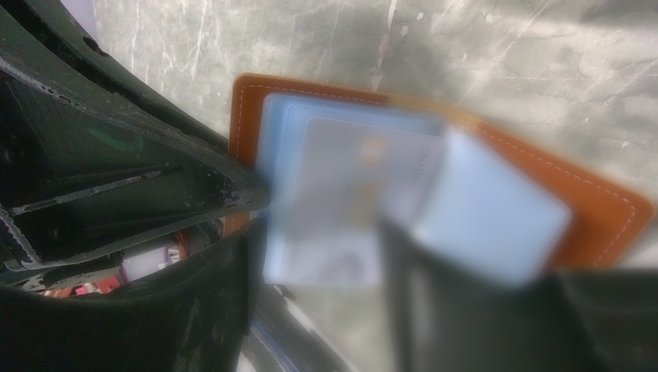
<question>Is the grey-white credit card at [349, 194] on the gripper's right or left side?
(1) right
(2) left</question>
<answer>(1) right</answer>
